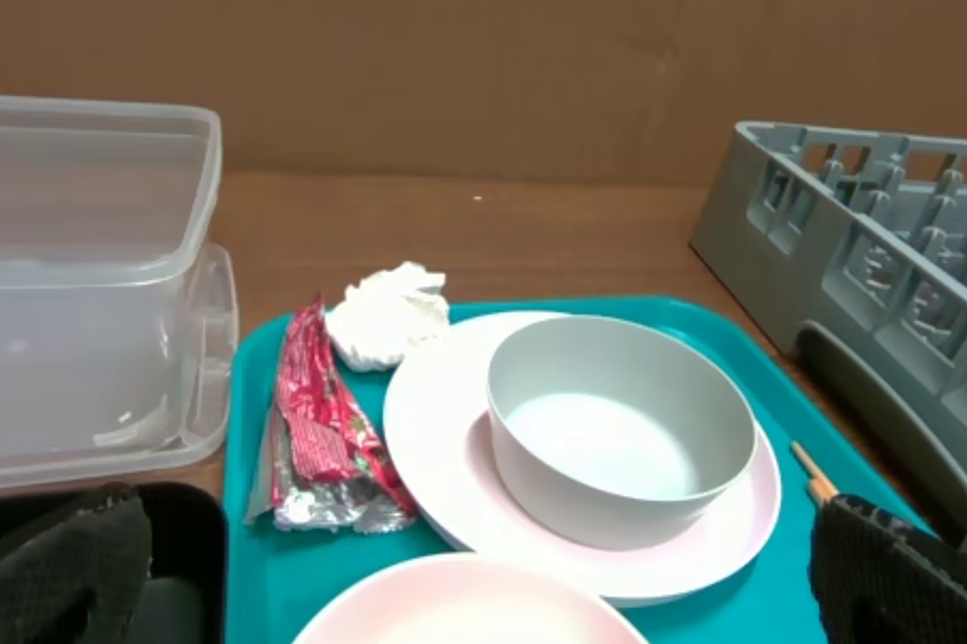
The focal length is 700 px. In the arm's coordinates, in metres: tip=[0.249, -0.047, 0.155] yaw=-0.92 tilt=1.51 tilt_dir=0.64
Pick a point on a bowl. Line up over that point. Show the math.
Bowl: pixel (621, 416)
Going straight down, the gripper lands: below the picture
Gap right in the picture ≈ 0.096 m
Gap up in the picture ≈ 0.211 m
Picture right, in the arm's axes = (cos(yaw), sin(yaw)) = (cos(-0.92), sin(-0.92)) = (0.606, -0.796)
Picture up, in the arm's axes = (-sin(yaw), cos(yaw)) = (0.796, 0.606)
Move = gap right × picture right + gap up × picture up = 0.096 × (0.606, -0.796) + 0.211 × (0.796, 0.606) = (0.226, 0.051) m
Goal = tip + move = (0.249, -0.047) + (0.226, 0.051) = (0.475, 0.004) m
Length of the move = √(0.226² + 0.051²) = 0.232 m
Lined up before the move (within 0.02 m)? 0.232 ≥ 0.02, so no
